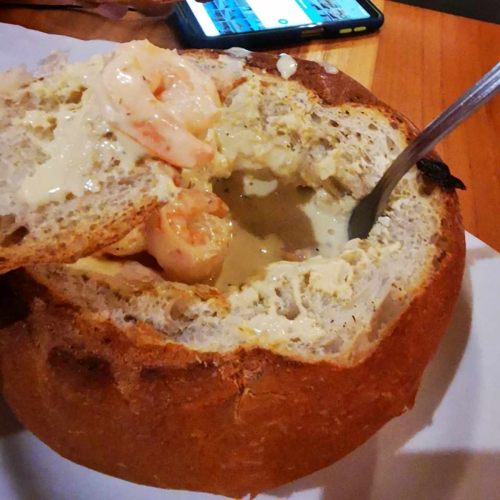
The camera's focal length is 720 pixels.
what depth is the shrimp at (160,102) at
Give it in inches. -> 9.1 in, roughly.
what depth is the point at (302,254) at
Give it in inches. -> 11.1 in, roughly.
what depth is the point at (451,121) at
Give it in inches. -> 9.9 in, roughly.
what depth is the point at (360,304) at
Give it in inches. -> 9.4 in, roughly.
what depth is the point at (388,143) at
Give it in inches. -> 11.0 in, roughly.
